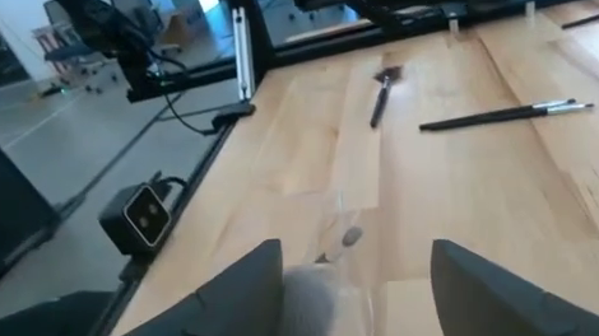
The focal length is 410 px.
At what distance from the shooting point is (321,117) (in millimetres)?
501

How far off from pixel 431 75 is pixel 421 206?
0.25m

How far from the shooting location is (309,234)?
326 mm

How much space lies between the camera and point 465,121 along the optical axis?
0.39 meters

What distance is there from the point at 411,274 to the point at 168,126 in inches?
118.68

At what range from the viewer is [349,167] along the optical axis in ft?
1.28

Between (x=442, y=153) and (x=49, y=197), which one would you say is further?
(x=49, y=197)

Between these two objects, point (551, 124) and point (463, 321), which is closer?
point (463, 321)

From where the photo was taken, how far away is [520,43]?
51.0 centimetres

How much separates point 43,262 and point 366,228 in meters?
2.15

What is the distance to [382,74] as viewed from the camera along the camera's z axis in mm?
555

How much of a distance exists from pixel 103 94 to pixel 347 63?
4.41m

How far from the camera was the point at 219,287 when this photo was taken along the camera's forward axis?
7.5cm

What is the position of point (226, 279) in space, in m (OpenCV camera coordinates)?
(-0.014, 0.021, 0.078)

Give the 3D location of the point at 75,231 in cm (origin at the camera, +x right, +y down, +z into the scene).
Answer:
(-114.9, 32.8, 217.6)

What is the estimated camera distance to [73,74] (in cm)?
502.0

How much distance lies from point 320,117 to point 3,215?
7.197 feet

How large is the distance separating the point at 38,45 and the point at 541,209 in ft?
18.73

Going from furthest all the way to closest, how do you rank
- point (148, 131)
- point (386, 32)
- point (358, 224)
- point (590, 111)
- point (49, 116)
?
point (49, 116) > point (148, 131) > point (386, 32) > point (590, 111) > point (358, 224)

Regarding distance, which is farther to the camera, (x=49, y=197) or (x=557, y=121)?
(x=49, y=197)

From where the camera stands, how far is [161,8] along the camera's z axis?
4.95m

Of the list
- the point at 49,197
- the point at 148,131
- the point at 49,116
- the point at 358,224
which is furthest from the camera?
the point at 49,116

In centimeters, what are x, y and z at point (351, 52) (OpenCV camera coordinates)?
(8.4, -18.5, 67.0)
